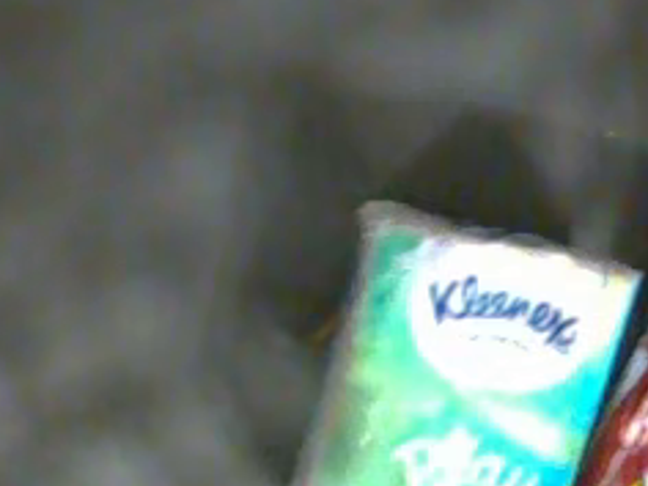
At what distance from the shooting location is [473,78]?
0.621 ft

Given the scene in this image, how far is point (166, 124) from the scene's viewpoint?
189 millimetres

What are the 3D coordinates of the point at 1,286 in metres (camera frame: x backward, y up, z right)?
(-0.193, -0.009, -0.070)

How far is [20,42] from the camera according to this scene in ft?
0.602

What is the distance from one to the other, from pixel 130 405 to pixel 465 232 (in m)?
0.083

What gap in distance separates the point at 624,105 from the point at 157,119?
0.100 metres

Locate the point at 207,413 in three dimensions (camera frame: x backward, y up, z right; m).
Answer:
(-0.201, -0.038, -0.026)

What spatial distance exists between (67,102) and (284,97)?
46 millimetres

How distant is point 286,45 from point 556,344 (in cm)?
8.3

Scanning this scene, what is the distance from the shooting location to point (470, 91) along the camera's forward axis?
190 mm

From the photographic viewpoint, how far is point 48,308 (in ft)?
0.639

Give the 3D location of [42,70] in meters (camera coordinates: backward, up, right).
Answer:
(-0.185, 0.037, -0.059)

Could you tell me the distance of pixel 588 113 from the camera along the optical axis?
0.192m

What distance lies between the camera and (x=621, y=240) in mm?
197

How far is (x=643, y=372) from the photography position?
190 millimetres

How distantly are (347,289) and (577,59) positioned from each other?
7.0 centimetres

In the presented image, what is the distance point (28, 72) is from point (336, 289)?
0.264 ft

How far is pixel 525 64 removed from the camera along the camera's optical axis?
0.189m
